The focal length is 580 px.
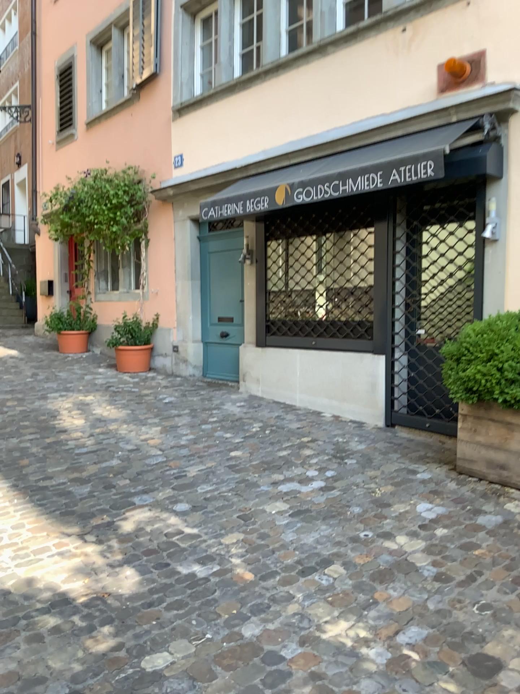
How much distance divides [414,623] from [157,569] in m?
1.13

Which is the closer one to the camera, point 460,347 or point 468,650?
point 468,650

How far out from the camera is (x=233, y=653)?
6.68 feet

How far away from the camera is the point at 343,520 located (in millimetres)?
3174

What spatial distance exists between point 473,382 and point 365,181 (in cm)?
176

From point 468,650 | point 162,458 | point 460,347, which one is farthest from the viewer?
point 162,458

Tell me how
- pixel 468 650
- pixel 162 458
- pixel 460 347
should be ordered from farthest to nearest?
pixel 162 458 → pixel 460 347 → pixel 468 650

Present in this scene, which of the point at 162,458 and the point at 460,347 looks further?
the point at 162,458

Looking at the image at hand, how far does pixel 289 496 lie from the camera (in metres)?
3.51

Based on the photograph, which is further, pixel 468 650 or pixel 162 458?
pixel 162 458

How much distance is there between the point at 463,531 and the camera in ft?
10.0

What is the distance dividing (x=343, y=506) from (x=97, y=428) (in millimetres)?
2450

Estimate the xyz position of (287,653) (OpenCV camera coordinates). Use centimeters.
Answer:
(9, 109, 204)

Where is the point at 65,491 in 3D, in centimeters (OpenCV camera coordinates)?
(-121, 90, 355)

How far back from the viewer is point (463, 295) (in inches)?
185

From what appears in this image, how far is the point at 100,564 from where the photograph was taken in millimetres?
2652

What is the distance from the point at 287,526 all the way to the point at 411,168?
2.62m

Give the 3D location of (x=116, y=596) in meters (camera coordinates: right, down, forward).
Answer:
(-0.60, 1.04, 2.38)

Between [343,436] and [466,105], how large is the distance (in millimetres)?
2774

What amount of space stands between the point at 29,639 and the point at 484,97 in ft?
14.4

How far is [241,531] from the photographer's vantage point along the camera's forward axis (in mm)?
3006

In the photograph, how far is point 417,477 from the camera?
388 centimetres

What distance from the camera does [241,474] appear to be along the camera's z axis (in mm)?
3881
